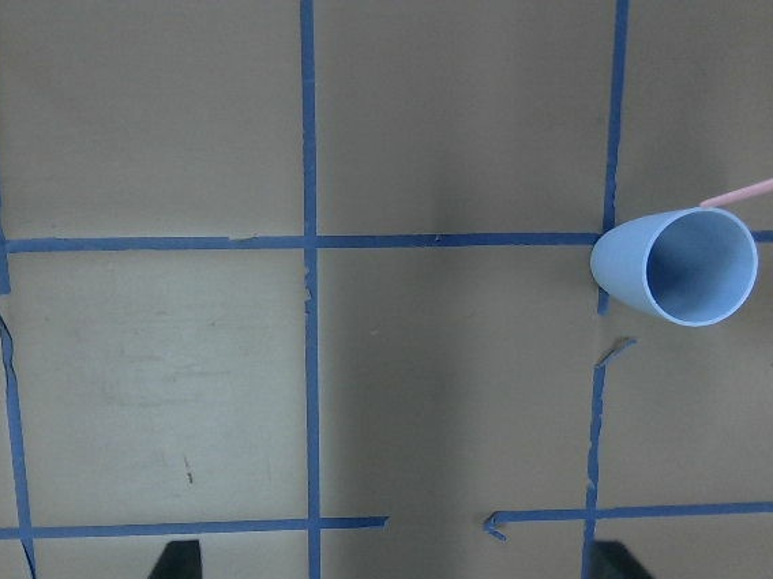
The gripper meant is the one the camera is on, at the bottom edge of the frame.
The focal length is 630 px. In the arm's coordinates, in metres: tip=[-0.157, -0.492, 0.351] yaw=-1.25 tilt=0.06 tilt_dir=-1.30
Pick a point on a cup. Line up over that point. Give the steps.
Cup: pixel (683, 266)
Spot straight below the gripper: (333, 349)
Error right in the image ≈ 0.267 m
Error up in the image ≈ 0.063 m
Image right, in the arm's axes = (cos(yaw), sin(yaw)) = (cos(-1.25), sin(-1.25)) = (0.315, -0.949)
Image up, in the arm's axes = (-sin(yaw), cos(yaw)) = (0.949, 0.315)
Move = error right * image right + error up * image up = 0.267 * (0.315, -0.949) + 0.063 * (0.949, 0.315) = (0.144, -0.234) m
New position = tip + move = (-0.157, -0.492) + (0.144, -0.234) = (-0.013, -0.726) m
Distance to move = sqrt(0.144^2 + (-0.234)^2) = 0.275 m
Lined up before the move (within 0.02 m)? 0.275 >= 0.02, so no
